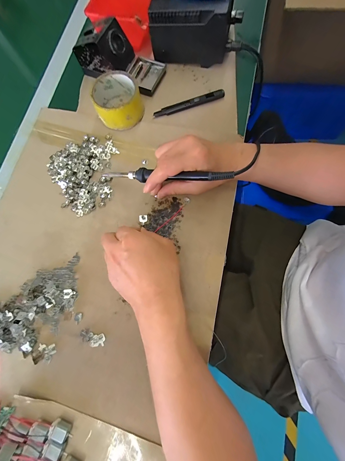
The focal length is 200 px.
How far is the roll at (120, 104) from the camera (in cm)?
37.5
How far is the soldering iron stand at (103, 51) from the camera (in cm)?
38.5
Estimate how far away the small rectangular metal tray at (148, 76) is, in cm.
40.5
